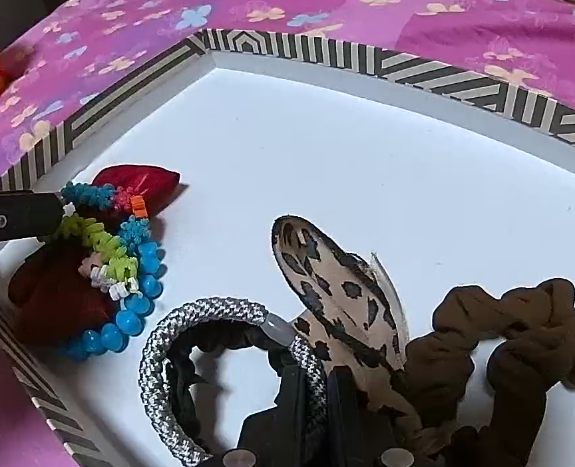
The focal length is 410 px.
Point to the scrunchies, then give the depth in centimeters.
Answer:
(516, 334), 11.0 centimeters

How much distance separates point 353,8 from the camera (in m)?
0.36

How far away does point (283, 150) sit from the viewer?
0.707 ft

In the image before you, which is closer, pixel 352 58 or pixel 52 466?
pixel 52 466

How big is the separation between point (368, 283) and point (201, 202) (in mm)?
110

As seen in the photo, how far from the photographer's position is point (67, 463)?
0.409 feet

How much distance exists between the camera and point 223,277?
0.17m

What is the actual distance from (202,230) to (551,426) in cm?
16.4

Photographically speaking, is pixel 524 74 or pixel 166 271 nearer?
pixel 166 271

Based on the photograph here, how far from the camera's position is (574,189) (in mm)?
165

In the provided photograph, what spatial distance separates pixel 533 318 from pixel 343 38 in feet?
0.83

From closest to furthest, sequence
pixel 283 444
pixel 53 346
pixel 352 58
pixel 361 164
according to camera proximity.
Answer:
1. pixel 283 444
2. pixel 53 346
3. pixel 361 164
4. pixel 352 58

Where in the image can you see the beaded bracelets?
[117,261]

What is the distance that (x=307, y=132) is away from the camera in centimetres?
22.3

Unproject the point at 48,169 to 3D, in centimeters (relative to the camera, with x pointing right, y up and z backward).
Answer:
(-15.0, 4.3, -22.5)

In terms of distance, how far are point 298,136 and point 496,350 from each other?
0.509ft

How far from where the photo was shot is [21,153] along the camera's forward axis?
0.29m

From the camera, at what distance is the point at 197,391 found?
136 millimetres

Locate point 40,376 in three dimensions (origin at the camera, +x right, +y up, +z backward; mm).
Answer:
(-96, -52, -130)
